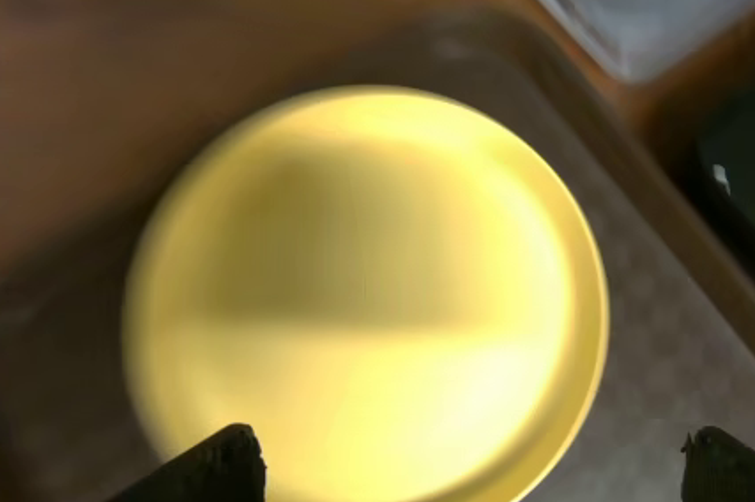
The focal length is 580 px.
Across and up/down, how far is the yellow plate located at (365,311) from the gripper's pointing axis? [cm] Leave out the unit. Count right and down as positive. -4.2, 5.7
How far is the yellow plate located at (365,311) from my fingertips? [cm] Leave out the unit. 15.6
